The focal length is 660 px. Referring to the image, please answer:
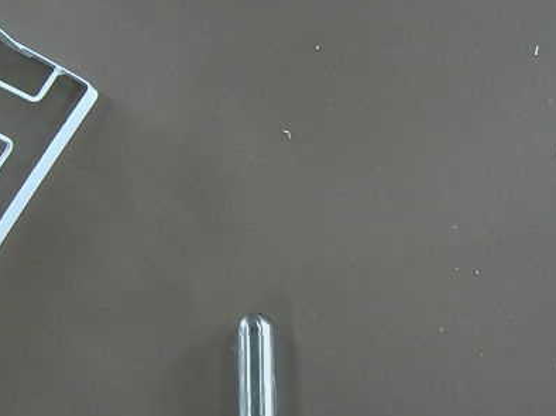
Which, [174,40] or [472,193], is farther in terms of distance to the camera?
[174,40]

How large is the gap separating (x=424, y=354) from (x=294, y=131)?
0.162m

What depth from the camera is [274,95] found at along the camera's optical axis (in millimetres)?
432

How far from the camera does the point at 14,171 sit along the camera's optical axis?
0.435 meters

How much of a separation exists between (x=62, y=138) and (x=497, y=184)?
27.9 cm

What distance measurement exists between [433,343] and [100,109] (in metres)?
0.260

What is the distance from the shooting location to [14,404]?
410 millimetres

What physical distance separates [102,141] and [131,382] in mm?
153

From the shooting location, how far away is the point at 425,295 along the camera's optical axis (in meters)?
0.400

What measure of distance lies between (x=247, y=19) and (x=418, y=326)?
0.759 feet

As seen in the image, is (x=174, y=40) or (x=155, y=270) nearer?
(x=155, y=270)

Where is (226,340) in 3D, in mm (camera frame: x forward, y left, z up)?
(406, 31, -80)

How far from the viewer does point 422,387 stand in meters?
0.390

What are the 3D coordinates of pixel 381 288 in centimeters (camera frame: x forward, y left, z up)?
(40.3, -6.4, -5.0)

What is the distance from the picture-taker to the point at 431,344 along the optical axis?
1.294ft

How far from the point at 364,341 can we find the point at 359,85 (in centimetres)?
16.5

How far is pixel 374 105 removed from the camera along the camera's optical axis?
1.394 ft

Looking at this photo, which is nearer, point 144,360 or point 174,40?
point 144,360

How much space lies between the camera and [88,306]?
417 mm

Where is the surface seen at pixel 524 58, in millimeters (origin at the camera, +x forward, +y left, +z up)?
(422, -164, 100)

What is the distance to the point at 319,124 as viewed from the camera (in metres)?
0.426
